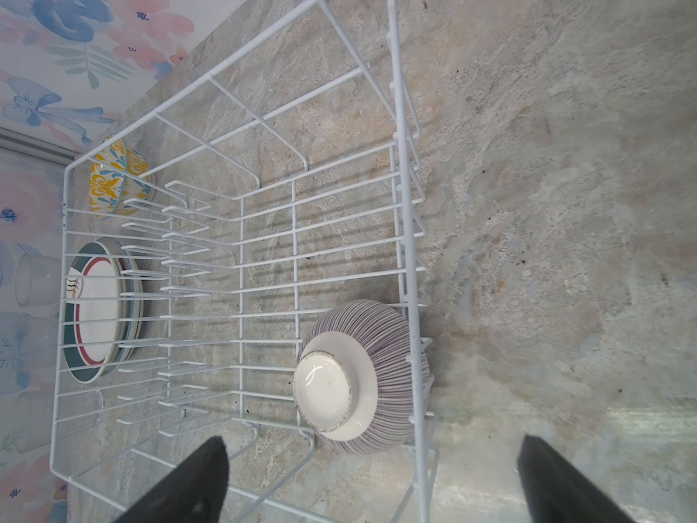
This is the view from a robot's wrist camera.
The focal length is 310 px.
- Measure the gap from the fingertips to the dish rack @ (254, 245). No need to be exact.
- About 32 cm
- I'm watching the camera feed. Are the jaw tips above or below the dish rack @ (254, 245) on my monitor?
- Below
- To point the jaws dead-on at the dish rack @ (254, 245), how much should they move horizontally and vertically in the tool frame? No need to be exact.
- 14 cm left / 5 cm down
